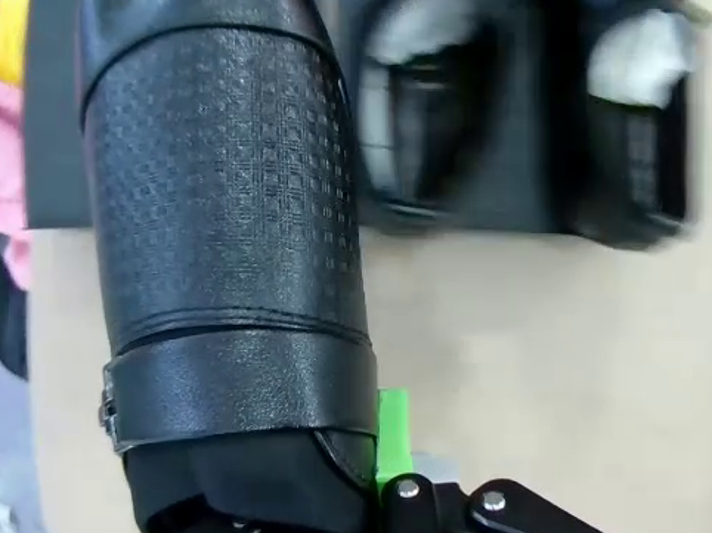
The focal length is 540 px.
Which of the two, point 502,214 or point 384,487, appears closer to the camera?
point 384,487

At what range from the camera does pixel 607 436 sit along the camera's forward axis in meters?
0.365

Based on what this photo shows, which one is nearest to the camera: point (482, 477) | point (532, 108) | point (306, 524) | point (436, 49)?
point (306, 524)

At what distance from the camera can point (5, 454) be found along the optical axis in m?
1.260

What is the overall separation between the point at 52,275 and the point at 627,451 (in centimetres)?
47.6

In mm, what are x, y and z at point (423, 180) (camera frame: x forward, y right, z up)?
(281, 36, 45)

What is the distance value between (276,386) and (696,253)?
1.312 ft

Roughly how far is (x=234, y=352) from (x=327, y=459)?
0.029 metres

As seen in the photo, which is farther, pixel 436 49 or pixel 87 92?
pixel 436 49

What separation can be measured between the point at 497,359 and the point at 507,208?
11.6 cm

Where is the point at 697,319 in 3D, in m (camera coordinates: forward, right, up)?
(0.370, 0.274, -0.042)

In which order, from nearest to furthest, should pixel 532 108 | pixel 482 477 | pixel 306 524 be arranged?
pixel 306 524, pixel 532 108, pixel 482 477

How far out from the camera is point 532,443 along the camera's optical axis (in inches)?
14.44

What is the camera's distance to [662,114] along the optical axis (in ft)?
0.772

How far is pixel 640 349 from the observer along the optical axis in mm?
370

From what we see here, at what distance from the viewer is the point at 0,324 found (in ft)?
2.761

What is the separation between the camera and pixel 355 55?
25.4cm

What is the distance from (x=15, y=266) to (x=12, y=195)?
133 mm

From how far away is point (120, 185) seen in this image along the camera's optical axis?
0.109m

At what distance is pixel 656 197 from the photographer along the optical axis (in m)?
0.225

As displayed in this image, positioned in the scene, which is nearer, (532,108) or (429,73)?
(429,73)

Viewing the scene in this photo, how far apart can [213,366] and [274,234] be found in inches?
1.16

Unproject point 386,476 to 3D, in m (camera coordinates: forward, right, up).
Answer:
(0.113, 0.007, -0.047)
